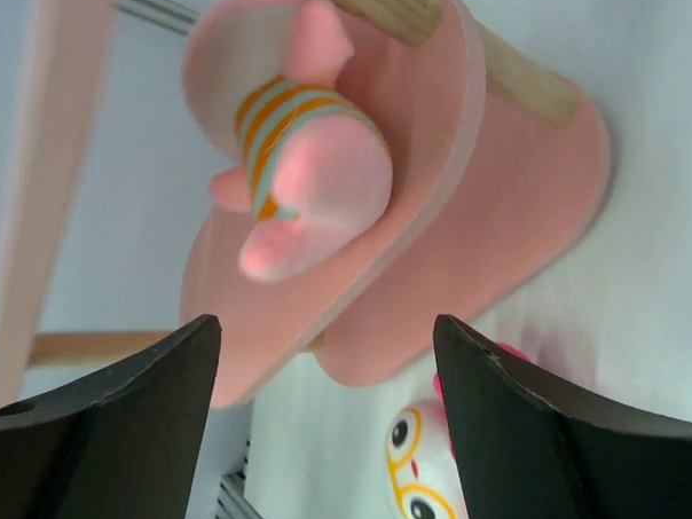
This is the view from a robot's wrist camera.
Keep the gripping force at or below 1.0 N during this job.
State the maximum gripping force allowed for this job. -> The maximum gripping force allowed is 1.0 N.
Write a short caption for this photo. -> A gripper reaches towards soft-looking toys around a pink stand with wooden rods.
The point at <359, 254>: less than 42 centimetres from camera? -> yes
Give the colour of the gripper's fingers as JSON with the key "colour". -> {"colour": "black"}
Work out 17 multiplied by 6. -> 17 multiplied by 6 is 102.
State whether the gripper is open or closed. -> Open
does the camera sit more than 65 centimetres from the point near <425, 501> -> no
